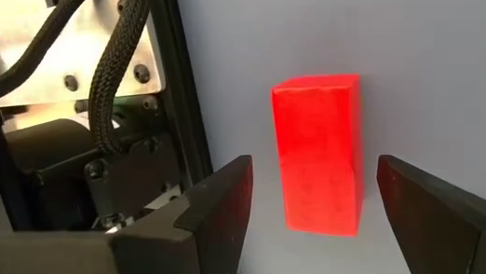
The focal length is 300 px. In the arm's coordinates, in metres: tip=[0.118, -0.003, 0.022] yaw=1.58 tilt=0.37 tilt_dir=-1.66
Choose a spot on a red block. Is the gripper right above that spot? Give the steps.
Red block: pixel (317, 99)
Going straight down, the gripper lands at: (321, 158)
Error right in the picture ≈ -0.002 m
Error up in the picture ≈ 0.024 m
Picture right, in the arm's axes = (cos(yaw), sin(yaw)) = (cos(1.58), sin(1.58)) = (-0.009, 1.000)
Picture up, in the arm's axes = (-sin(yaw), cos(yaw)) = (-1.000, -0.009)
Move = error right × picture right + error up × picture up = -0.002 × (-0.009, 1.000) + 0.024 × (-1.000, -0.009) = (-0.024, -0.002) m
Target = tip + move = (0.118, -0.003) + (-0.024, -0.002) = (0.094, -0.005) m
Distance to move = √((-0.024)² + (-0.002)²) = 0.024 m
Lined up (within 0.02 m)? 0.024 ≥ 0.02, so no
